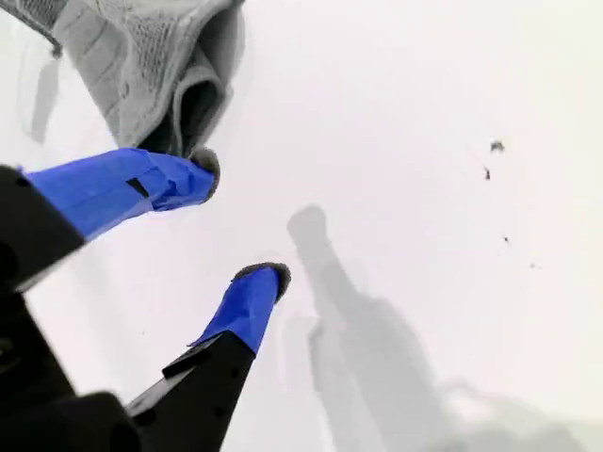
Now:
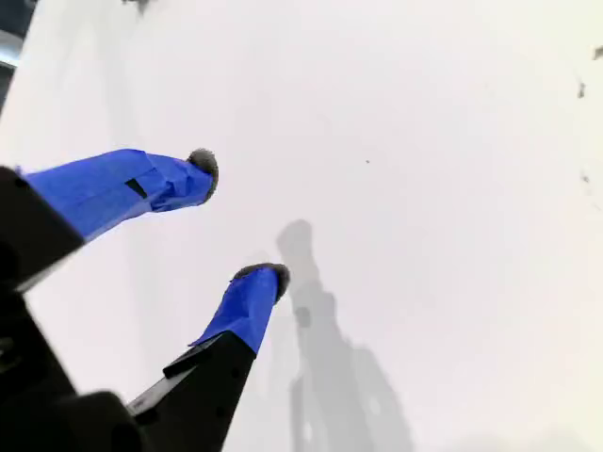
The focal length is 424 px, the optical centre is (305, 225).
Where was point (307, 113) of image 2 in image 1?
[264, 204]
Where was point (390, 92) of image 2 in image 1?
[334, 181]
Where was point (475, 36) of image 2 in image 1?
[392, 131]
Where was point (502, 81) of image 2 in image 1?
[423, 167]
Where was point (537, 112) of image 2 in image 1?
[456, 190]
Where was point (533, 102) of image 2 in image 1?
[451, 182]
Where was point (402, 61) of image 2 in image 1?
[338, 155]
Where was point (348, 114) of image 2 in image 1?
[301, 202]
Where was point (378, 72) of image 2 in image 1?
[319, 165]
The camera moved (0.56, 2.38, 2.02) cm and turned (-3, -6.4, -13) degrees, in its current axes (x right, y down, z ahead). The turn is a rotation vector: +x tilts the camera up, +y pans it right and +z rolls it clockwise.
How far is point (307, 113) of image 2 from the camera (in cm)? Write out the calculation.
Match in image 1: (264, 204)
Lens distortion: small
Corrected for the turn = (264, 204) rotated by (3, 6.4, 13) degrees = (319, 179)
Shift in y = 179 - 113 = 66 px
Pixels from centre = 179 - 225 = -46 px
Depth = (focal length * move down - pixels from centre * move ahead) / shift = (424 * 2.38 - (-46) * 2.02) / 66 = (1009.12 - (-92.92)) / 66 = 1102.04 / 66 = 16.7 cm
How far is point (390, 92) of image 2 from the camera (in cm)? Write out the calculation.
Match in image 1: (334, 181)
Lens distortion: small
Corrected for the turn = (334, 181) rotated by (3, 6.4, 13) degrees = (394, 171)
Shift in y = 171 - 92 = 79 px
Pixels from centre = 171 - 225 = -54 px
Depth = (focal length * move down - pixels from centre * move ahead) / shift = (424 * 2.38 - (-54) * 2.02) / 79 = (1009.12 - (-109.08)) / 79 = 1118.2 / 79 = 14.2 cm
